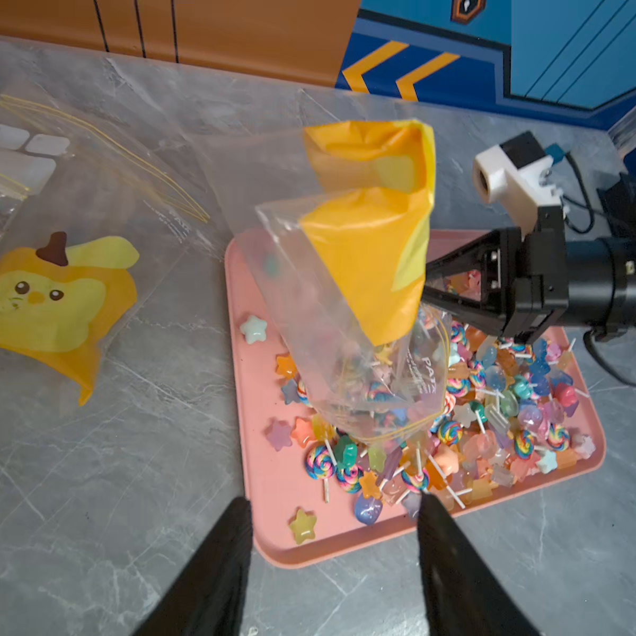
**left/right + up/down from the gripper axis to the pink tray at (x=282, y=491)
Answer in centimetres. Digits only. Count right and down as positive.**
[-4.3, 15.5]

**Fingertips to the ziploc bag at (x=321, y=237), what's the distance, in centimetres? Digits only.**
8.0

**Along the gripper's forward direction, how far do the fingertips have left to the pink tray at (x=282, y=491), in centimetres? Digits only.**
12.8

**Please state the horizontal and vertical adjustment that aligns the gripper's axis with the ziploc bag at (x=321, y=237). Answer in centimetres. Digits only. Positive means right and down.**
[-0.5, -5.4]

